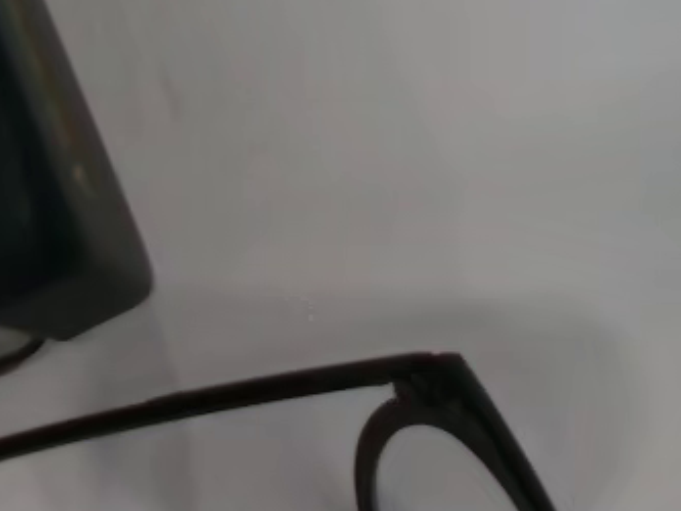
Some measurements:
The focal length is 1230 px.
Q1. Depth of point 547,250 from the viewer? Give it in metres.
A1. 0.252 metres

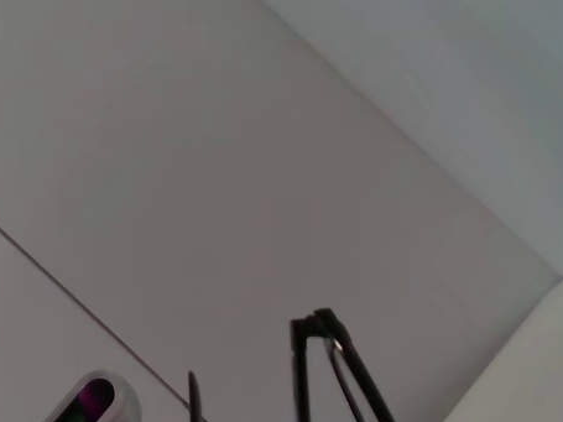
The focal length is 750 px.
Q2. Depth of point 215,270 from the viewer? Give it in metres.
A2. 0.850 metres

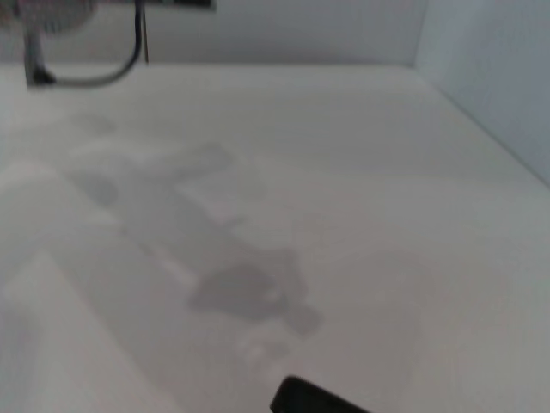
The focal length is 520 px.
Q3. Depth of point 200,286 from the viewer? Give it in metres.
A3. 0.380 metres

